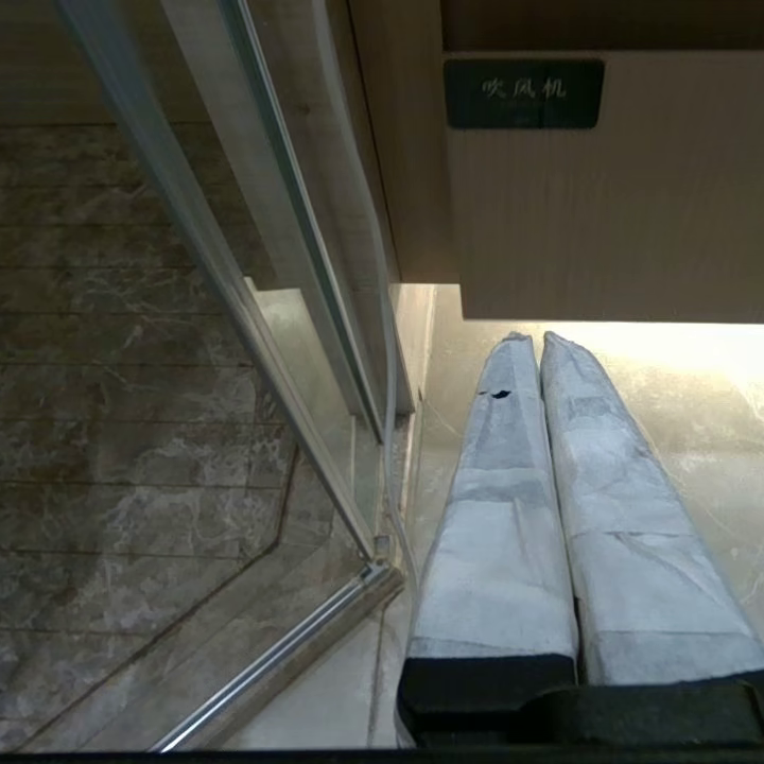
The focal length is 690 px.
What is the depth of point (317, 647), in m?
0.62
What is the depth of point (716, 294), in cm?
59.0
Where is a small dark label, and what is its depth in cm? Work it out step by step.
Location: (505, 93)
Opposite edges: (446, 94), (600, 94)
Span in pixels = 600 - 446 = 154 px
True span: about 10.1 cm
Distance = focal length * true span / span in pixels = 690 * 10.1 / 154 = 45.3 cm
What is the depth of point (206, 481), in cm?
70.2
